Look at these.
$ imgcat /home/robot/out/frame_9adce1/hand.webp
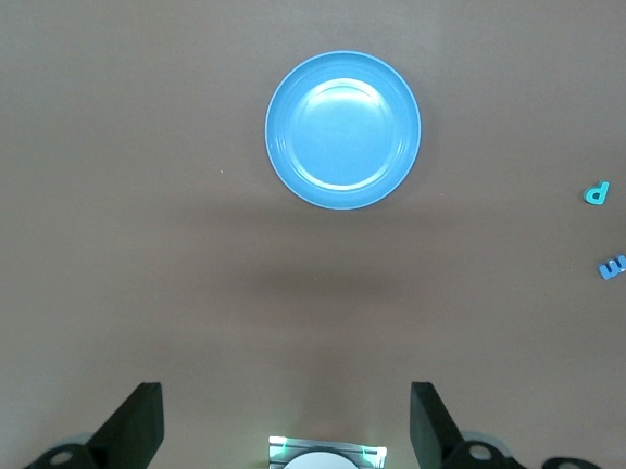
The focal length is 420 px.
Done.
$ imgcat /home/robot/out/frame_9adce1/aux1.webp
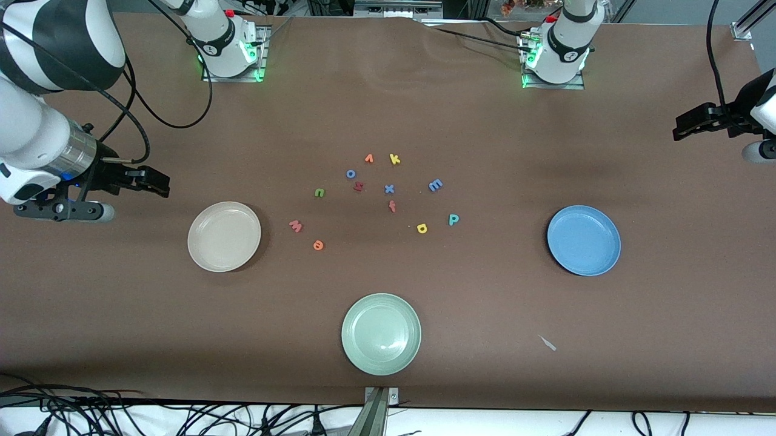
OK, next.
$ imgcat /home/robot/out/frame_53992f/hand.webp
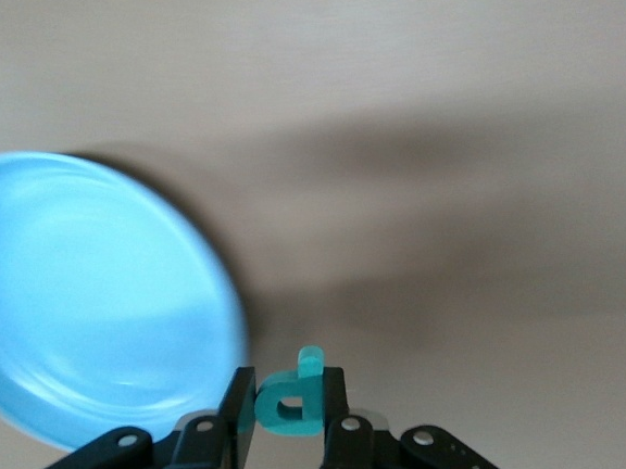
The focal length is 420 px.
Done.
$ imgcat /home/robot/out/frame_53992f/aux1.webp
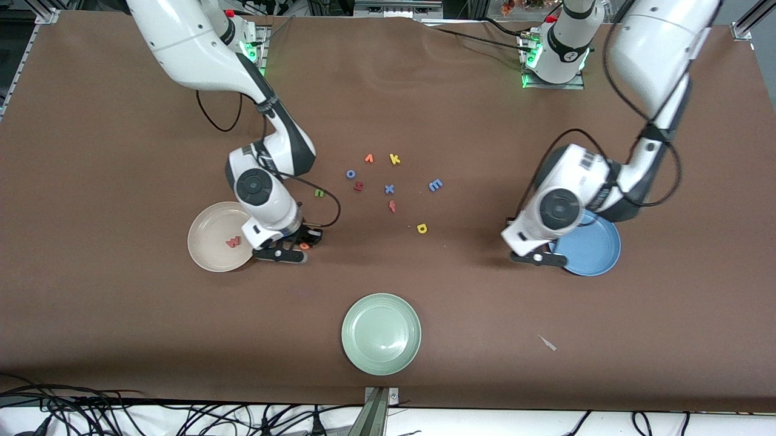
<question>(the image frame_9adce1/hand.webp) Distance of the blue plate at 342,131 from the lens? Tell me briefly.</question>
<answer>551 mm.</answer>
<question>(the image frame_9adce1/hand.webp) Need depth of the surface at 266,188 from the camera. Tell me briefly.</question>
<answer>Around 580 mm.</answer>
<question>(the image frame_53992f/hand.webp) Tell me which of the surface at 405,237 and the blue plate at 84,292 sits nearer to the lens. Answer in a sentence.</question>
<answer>The surface at 405,237 is in front.</answer>
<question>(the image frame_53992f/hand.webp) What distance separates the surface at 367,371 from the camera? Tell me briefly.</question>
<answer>Estimated at 246 mm.</answer>
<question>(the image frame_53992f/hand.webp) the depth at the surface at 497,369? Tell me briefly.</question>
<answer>232 mm.</answer>
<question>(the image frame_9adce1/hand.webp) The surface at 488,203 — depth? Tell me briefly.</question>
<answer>572 mm, roughly.</answer>
